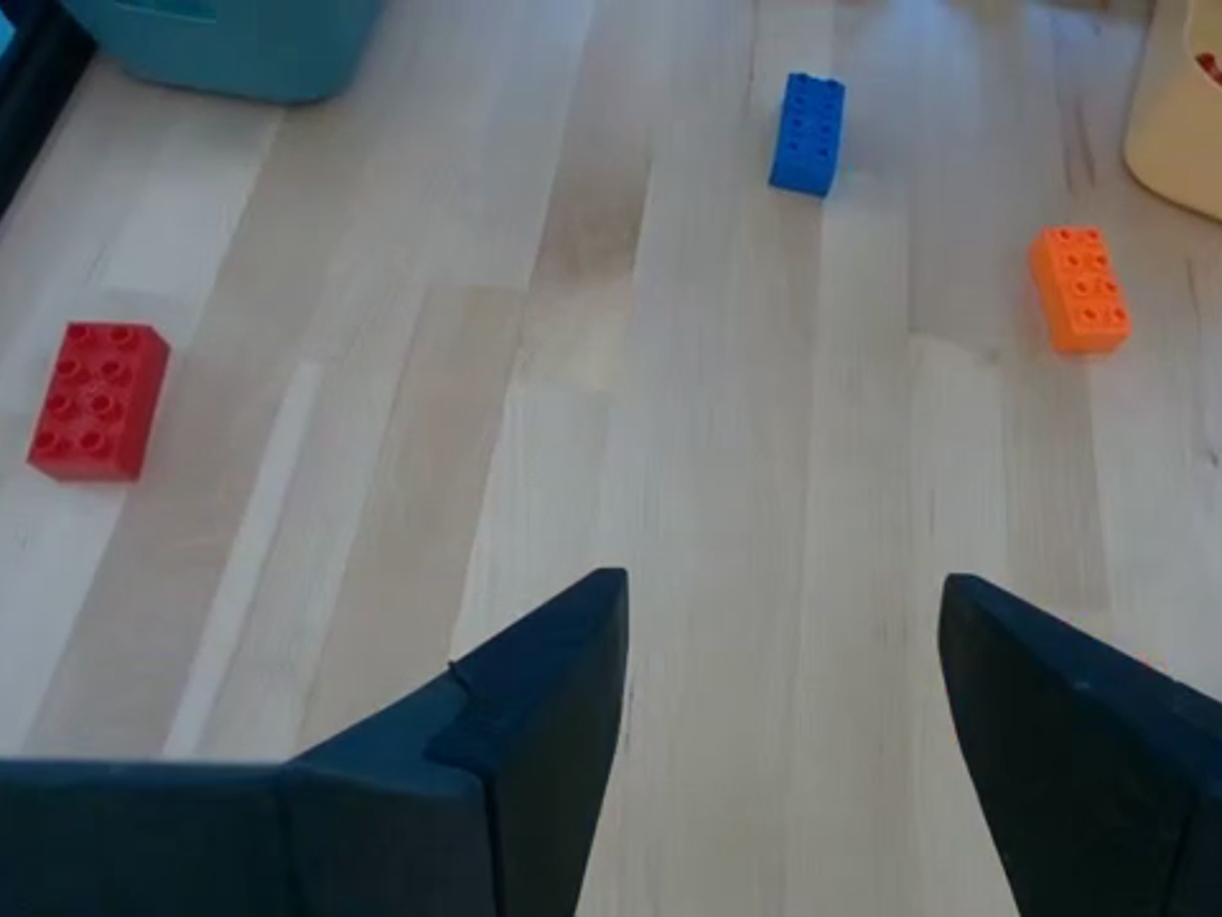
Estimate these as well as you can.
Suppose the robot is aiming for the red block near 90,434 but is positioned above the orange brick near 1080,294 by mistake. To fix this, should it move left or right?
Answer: left
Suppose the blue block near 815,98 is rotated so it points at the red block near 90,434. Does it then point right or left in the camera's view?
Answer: left
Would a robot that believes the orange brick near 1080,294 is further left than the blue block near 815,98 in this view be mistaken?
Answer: yes
